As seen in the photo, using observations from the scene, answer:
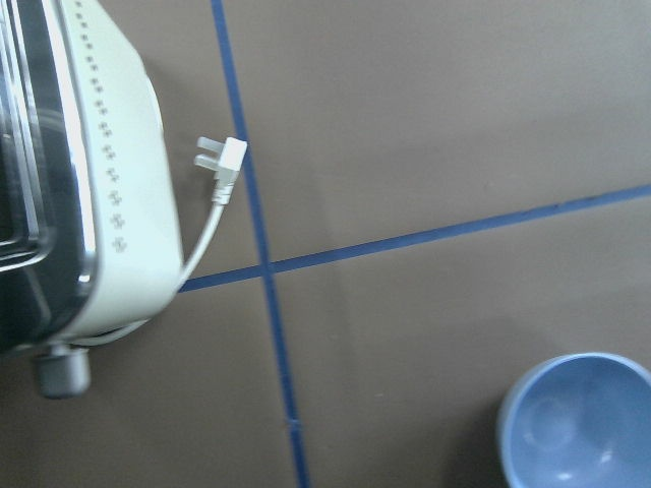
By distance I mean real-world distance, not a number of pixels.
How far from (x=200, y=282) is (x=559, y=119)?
352mm

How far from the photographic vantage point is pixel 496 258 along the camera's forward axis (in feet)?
1.37

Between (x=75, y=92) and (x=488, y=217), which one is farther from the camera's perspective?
(x=488, y=217)

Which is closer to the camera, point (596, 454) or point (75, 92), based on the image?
point (75, 92)

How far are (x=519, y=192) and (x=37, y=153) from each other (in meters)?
0.37

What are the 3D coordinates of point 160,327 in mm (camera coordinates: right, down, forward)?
(-142, 70, 406)

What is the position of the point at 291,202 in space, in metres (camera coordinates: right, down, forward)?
(-0.030, -0.039, 0.415)

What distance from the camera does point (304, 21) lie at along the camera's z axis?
42.5 centimetres

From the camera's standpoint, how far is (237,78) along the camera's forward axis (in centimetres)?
42.0

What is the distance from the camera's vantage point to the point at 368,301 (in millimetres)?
413

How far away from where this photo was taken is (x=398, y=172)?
1.378 ft

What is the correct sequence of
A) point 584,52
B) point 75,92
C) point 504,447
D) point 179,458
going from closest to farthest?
point 75,92 → point 504,447 → point 179,458 → point 584,52

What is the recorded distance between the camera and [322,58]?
1.390ft

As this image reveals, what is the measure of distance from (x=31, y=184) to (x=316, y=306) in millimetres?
242

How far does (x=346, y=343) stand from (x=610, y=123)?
1.019 feet

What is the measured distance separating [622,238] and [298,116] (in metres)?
0.31

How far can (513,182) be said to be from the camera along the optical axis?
0.42m

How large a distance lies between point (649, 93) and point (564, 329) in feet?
0.76

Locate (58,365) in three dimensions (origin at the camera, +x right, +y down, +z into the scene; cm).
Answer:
(-15.3, 6.8, 26.9)

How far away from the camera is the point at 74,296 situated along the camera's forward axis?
22.8 centimetres

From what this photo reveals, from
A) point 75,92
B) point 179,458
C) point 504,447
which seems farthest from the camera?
point 179,458

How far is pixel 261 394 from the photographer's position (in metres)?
0.41

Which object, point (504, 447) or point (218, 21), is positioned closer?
point (504, 447)
